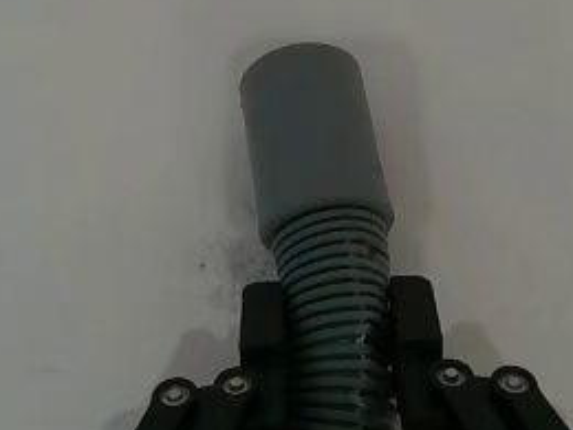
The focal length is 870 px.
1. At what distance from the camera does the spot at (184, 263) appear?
7.2 inches
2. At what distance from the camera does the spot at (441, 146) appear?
7.6 inches
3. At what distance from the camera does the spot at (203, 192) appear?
7.5 inches
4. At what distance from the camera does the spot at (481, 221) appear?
7.2 inches
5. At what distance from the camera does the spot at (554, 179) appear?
7.3 inches
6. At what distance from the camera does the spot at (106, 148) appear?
7.8 inches
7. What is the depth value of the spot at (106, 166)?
7.7 inches
